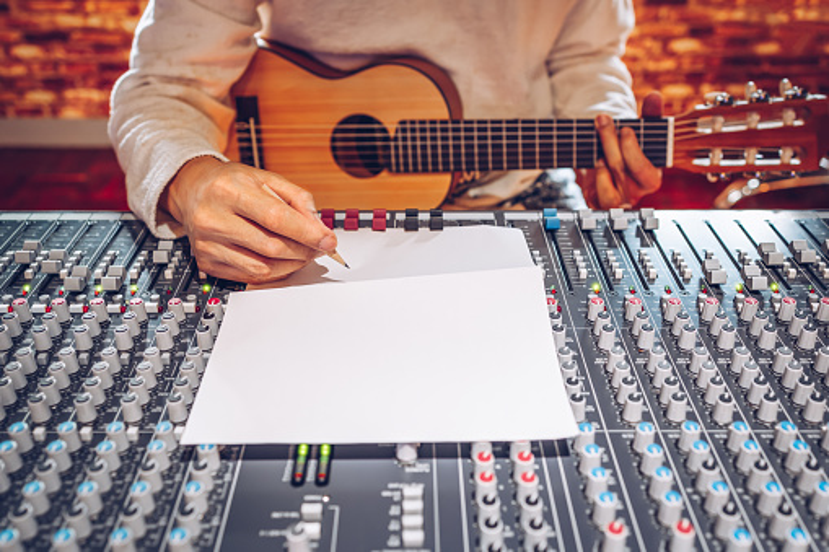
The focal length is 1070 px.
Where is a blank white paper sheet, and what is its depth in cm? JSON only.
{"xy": [385, 363], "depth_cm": 78.3}
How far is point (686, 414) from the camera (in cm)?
75.0
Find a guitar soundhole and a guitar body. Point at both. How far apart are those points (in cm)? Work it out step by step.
Guitar soundhole: at (360, 145), depth ≈ 123.8 cm
Guitar body: at (328, 108), depth ≈ 122.7 cm
Difference in the image plane ≈ 5.5 cm
Depth difference = 123.8 − 122.7 = 1.1 cm
Total distance = √(difference in the image plane² + depth difference²) = √(5.5² + 1.1²) = 5.6 cm
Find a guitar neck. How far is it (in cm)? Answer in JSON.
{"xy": [515, 144], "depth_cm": 119.9}
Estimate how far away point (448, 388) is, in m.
0.764
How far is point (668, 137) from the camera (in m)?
1.140
